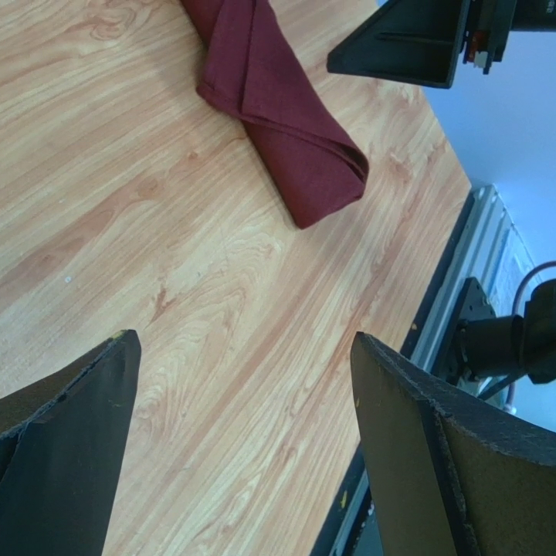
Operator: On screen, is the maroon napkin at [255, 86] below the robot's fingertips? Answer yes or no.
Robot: no
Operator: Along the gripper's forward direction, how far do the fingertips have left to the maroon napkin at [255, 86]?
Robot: roughly 0.273 meters
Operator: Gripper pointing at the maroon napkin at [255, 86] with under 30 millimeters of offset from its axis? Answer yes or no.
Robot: no
